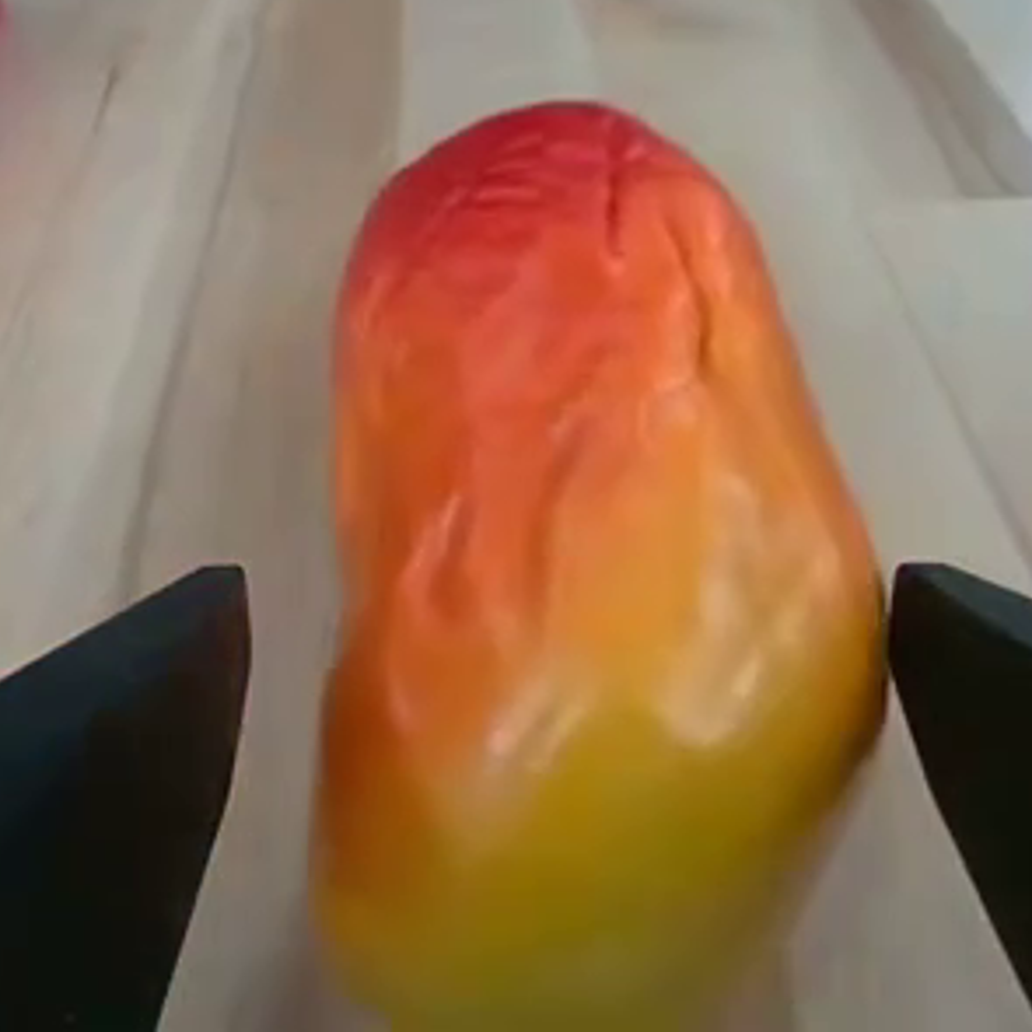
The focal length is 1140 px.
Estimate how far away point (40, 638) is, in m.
0.146
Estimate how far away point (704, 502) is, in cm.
9.7
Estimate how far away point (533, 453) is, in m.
0.099
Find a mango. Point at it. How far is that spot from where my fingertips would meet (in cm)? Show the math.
Where the fingertips would meet: at (587, 611), depth ≈ 11.0 cm
Mango: at (589, 550), depth ≈ 9.3 cm
Ahead = object depth - fingertip depth = 9.3 - 11.0 = -1.7 cm
Right of the fingertips ≈ -0.1 cm
Down from the fingertips ≈ -0.8 cm
Distance = sqrt(ahead^2 + right^2 + down^2) = sqrt((-1.7)^2 + (-0.1)^2 + (-0.8)^2) = 1.9 cm
